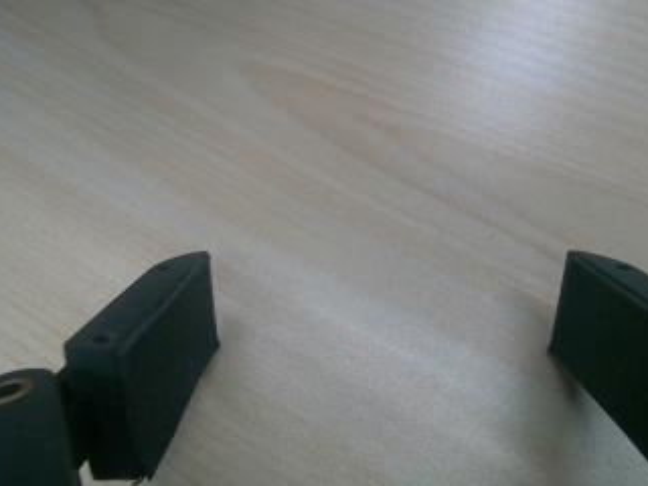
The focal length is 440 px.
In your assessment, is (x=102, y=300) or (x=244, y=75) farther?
(x=244, y=75)

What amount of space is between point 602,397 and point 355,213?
0.07 metres

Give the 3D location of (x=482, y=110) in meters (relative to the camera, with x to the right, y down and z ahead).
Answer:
(0.050, -0.042, 0.136)

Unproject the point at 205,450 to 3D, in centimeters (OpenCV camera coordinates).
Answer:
(-2.5, 4.4, 9.4)

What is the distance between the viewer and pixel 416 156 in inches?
5.06

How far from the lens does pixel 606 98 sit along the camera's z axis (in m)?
0.14

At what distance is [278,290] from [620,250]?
0.09 meters

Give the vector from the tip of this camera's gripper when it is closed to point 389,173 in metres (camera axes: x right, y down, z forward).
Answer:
(0.005, -0.027, 0.014)

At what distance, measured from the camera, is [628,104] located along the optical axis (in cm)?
13.5

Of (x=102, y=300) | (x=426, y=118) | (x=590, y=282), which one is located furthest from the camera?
(x=426, y=118)

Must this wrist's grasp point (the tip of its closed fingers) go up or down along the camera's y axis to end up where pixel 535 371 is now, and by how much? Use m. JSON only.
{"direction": "down", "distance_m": 0.023}

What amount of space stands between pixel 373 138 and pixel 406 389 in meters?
0.07

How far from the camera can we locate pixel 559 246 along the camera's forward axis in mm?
112

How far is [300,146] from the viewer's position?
13.2 centimetres

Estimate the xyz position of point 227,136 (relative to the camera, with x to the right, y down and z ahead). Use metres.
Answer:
(-0.029, -0.033, 0.136)

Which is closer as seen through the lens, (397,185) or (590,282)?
(590,282)

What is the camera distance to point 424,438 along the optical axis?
0.303 ft

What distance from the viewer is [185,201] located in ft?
0.41

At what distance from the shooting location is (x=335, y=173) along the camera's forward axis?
0.417 feet

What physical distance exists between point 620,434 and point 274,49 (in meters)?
0.15

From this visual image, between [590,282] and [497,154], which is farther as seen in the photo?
[497,154]

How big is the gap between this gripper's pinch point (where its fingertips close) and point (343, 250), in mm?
10

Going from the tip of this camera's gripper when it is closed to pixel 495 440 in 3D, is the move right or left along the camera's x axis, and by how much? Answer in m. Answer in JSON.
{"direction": "right", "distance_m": 0.022}

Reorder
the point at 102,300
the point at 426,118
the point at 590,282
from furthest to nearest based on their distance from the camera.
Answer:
the point at 426,118 → the point at 102,300 → the point at 590,282

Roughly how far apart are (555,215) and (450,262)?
0.03 metres

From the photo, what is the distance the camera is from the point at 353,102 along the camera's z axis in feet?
0.46
